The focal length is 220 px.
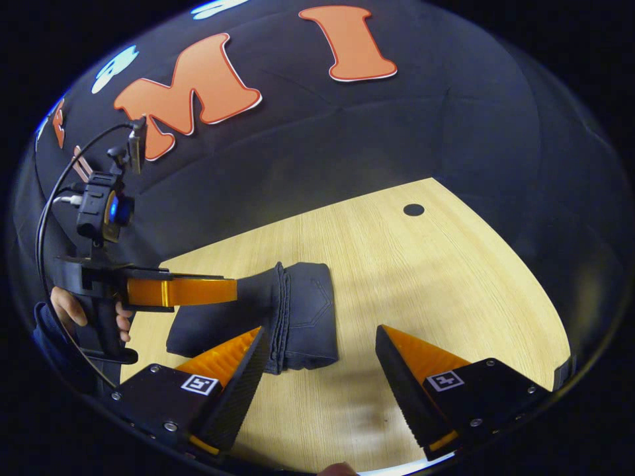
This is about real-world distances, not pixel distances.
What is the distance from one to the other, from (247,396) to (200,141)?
51.1cm

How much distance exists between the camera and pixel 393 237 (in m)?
0.439

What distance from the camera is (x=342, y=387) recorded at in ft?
0.731

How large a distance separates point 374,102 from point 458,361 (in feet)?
1.675

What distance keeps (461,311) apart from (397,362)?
0.810ft

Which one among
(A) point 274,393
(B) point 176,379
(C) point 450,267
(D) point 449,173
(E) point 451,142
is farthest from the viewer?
(D) point 449,173

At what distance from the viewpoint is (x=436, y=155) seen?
1.626 feet

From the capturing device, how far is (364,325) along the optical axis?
0.298m

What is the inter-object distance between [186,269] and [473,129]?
40.90 inches

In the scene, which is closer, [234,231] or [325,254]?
[325,254]

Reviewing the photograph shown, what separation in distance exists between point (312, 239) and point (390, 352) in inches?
16.56

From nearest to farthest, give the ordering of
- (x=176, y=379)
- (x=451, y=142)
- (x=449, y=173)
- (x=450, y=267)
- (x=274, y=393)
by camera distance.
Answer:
(x=176, y=379), (x=274, y=393), (x=450, y=267), (x=451, y=142), (x=449, y=173)

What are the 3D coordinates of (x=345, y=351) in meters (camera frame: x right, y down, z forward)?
(0.042, 0.190, 0.271)

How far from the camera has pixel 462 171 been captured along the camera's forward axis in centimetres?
53.9

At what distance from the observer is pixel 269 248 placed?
21.25 inches

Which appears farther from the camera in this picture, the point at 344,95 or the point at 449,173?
the point at 449,173

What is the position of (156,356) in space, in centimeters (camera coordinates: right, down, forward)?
(-42.3, 34.7, 34.6)

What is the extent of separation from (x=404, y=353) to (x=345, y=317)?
0.766ft

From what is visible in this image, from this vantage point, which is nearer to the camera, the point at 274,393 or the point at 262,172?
the point at 274,393

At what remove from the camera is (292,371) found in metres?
0.263

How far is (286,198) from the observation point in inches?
22.15

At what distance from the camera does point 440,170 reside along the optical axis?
1.768 feet

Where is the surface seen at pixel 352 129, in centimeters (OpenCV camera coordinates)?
(7.9, -28.0, 42.2)
